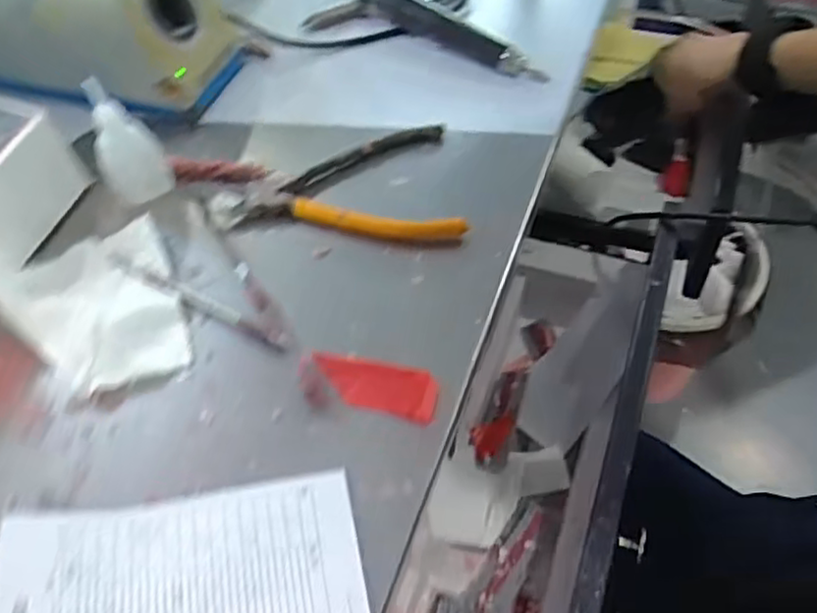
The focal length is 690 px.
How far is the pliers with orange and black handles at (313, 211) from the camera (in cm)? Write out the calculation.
Edge pixels: (211, 197), (441, 140)
Physical span across the view ≈ 14.9 cm
Span in pixels = √((441 − 211)² + (197 − 140)²) = 237 px
Depth = focal length × physical span / span in pixels = 690 × 14.9 / 237 = 43.4 cm
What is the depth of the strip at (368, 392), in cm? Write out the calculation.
Edge pixels: (313, 360), (438, 385)
Physical span across the view ≈ 6.5 cm
Span in pixels = √((438 − 313)² + (385 − 360)²) = 127 px
Depth = focal length × physical span / span in pixels = 690 × 6.5 / 127 = 35.3 cm
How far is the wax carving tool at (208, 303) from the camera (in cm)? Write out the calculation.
Edge pixels: (109, 257), (287, 346)
Physical span across the view ≈ 11.2 cm
Span in pixels = √((287 − 109)² + (346 − 257)²) = 199 px
Depth = focal length × physical span / span in pixels = 690 × 11.2 / 199 = 38.8 cm
